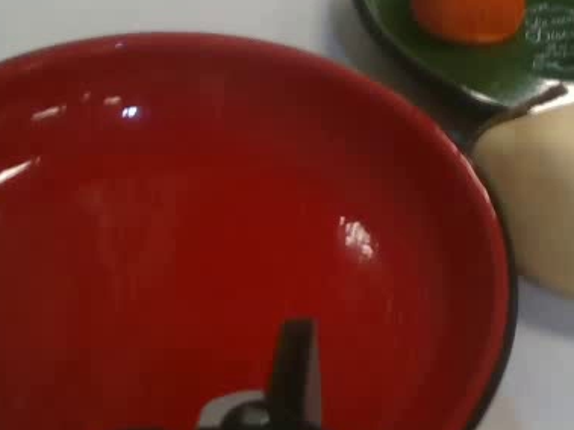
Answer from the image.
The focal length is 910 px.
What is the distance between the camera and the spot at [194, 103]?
405 mm
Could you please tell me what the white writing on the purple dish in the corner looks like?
The dish with the white writing is actually green rather than purple, and its lettering looks like a looping script that is too blurry to read.
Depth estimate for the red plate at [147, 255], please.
360 mm
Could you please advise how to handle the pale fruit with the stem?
Please grasp it gently around its body rather than by the stem, so that it doesn't bruise or slip.
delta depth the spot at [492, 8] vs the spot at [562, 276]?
123 mm
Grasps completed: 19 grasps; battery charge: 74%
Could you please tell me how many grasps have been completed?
So far, 19 grasps have been completed.
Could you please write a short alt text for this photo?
A shiny red dish with a dark outer edge sits on a pale surface, beside a pale fruit and a green dish holding something orange.
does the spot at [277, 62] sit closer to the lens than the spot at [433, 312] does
nope
